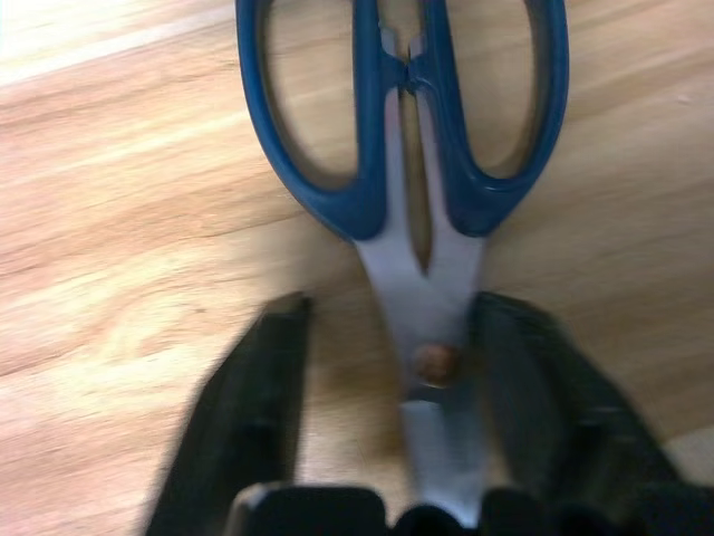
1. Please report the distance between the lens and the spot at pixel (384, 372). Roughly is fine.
About 106 mm
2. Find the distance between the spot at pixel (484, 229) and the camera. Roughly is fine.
About 104 mm
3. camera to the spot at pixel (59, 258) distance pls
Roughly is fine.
About 114 mm
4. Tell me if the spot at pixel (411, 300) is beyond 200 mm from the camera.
No
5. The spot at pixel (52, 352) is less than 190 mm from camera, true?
Yes
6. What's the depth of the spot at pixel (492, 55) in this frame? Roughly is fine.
About 115 mm
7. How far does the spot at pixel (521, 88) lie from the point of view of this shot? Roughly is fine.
About 114 mm
